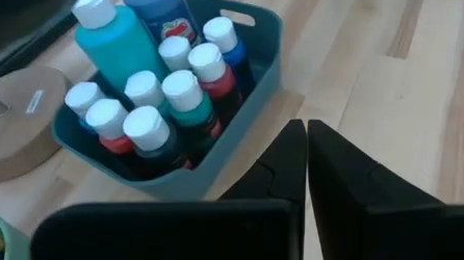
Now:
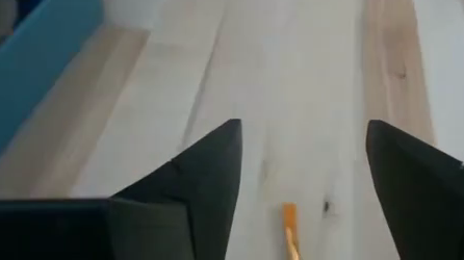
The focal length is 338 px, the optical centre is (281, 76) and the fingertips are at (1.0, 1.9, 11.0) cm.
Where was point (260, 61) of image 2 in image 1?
[373, 127]
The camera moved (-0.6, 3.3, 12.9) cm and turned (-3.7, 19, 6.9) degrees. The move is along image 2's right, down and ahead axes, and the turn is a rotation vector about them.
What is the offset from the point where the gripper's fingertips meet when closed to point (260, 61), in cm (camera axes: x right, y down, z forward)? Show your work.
Match in image 1: (373, 127)
Lens distortion: small
With the camera's turn undone = (373, 127) rotated by (3.7, -19, -6.9) degrees = (263, 99)
Parallax in y = 99 - 61 = 38 px
Pixels from centre = 99 - 76 = 23 px
Depth = (focal length * move down - pixels from centre * move ahead) / parallax = (338 * 3.3 - 23 * 12.9) / 38 = (1115.4 - 296.7) / 38 = 818.7 / 38 = 21.5 cm
Right of the camera = (x - centre x) * depth / focal length = (260 - 281) * 21.5 / 338 = -1.3 cm
Down from the camera = (y - centre y) * depth / focal length = (61 - 76) * 21.5 / 338 = -1.0 cm
Offset = (right, down, depth) - fingertips = (-1.3, -1.0, 21.5) - (1.0, 1.9, 11.0) = (-2.3, -2.9, 10.5) cm
Between the fingers? no
